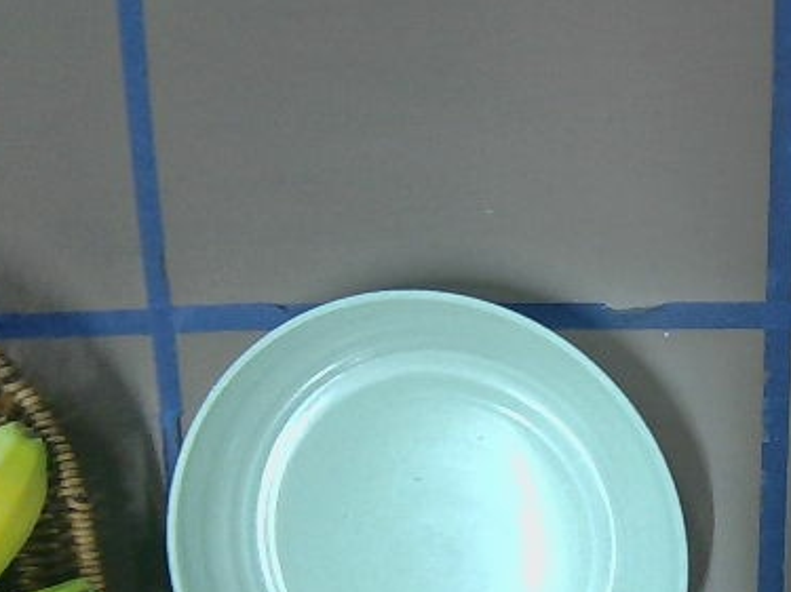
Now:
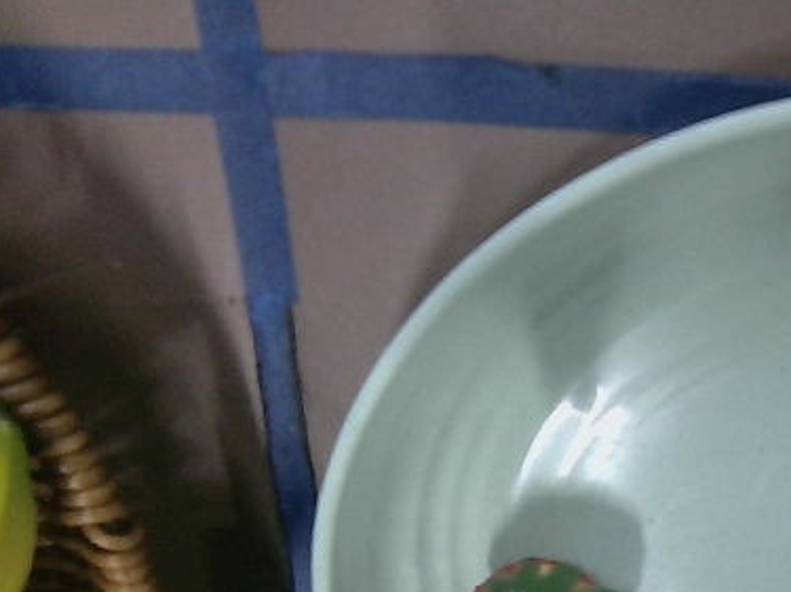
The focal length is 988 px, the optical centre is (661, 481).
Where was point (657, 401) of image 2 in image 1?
[335, 447]
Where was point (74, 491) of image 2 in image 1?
[64, 479]
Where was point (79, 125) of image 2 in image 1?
[97, 342]
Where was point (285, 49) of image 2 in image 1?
[180, 305]
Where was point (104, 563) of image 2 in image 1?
[72, 517]
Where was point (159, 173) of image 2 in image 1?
[127, 360]
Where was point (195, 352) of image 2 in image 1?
[136, 444]
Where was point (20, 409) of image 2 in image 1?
[47, 438]
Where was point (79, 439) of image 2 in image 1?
[70, 455]
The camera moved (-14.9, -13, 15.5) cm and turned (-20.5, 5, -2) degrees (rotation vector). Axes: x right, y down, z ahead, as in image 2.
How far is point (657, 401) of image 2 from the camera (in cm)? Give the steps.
Same point in image 1: (335, 447)
Lens distortion: small
Without the rotation = (335, 447) rotated by (20.5, -5, 2) degrees = (211, 49)
Shift in x = 211 - 657 = -446 px
Pixels from centre = 211 - 661 = -450 px
Depth = (focal length * move right - pixels from centre * move ahead) / shift = (988 * (-14.9) - (-450) * 15.5) / (-446) = (-14721.2 - (-6975)) / (-446) = -7746.2 / (-446) = 17.4 cm
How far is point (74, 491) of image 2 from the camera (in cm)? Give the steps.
Same point in image 1: (64, 479)
Lens distortion: small
Without the rotation = (64, 479) rotated by (20.5, -5, 2) degrees = (-106, 70)
Shift in y = 70 - 491 = -421 px
Pixels from centre = 70 - 481 = -411 px
Depth = (focal length * move down - pixels from centre * move ahead) / shift = (988 * (-13) - (-411) * 15.5) / (-421) = (-12844 - (-6370.5)) / (-421) = -6473.5 / (-421) = 15.4 cm
